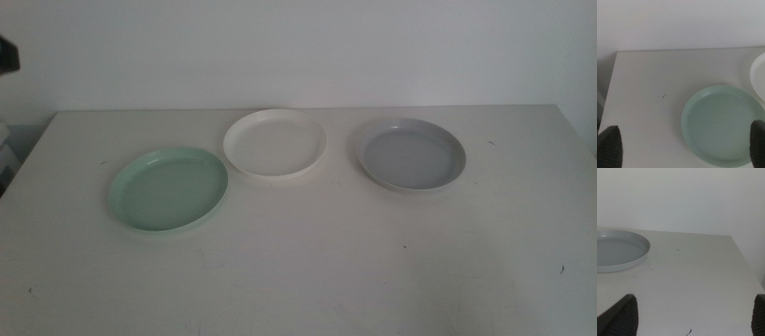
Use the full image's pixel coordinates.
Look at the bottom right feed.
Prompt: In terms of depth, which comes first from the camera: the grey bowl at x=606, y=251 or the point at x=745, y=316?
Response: point at x=745, y=316

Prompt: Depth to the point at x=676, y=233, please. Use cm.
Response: 65

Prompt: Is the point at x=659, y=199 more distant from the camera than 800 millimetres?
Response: no

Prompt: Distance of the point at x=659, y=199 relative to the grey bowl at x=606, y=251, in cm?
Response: 22

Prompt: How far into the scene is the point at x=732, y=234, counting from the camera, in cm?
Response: 67

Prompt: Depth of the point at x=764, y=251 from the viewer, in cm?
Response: 71

